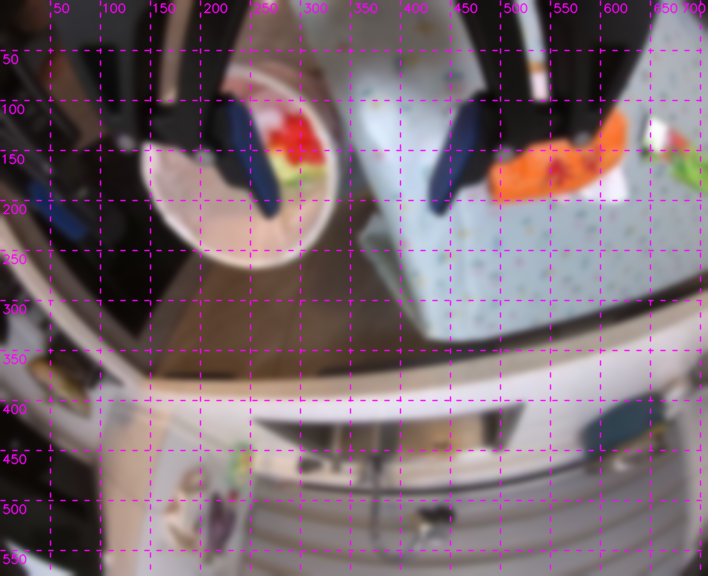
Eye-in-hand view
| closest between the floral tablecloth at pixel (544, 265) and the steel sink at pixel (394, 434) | the floral tablecloth |
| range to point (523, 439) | 57.6 cm |
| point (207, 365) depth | 62.9 cm |
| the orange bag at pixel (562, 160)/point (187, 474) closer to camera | the orange bag at pixel (562, 160) |
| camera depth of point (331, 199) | 27.6 cm |
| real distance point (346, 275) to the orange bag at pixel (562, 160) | 54.1 cm |
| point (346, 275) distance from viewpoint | 66.5 cm |
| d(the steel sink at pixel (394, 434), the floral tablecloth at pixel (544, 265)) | 70.7 cm |
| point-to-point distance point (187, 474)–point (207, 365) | 47.1 cm |
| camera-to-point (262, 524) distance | 81.2 cm |
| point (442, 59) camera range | 15.9 cm |
